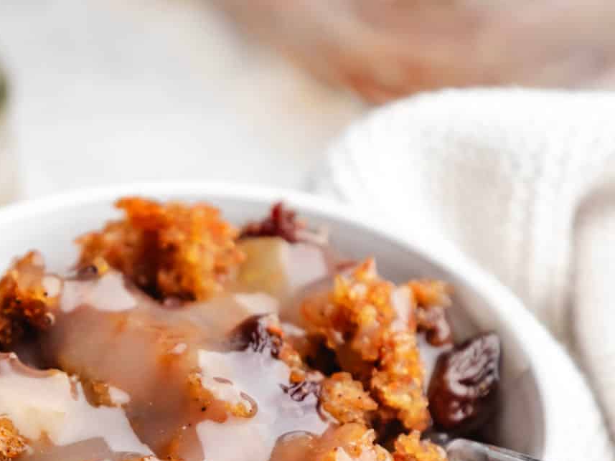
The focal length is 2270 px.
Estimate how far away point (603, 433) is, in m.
0.42
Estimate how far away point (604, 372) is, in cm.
42.7
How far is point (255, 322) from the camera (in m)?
0.37
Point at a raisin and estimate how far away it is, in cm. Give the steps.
Pixel: (467, 385)
Endpoints: (448, 430), (486, 332)
Size in the image = √((486 - 448)² + (430 - 332)²) = 105 px
Actual size ≈ 1.8 cm
Distance from the camera = focal length · actual size / size in the image = 2270 · 1.8 / 105 = 38.9 cm
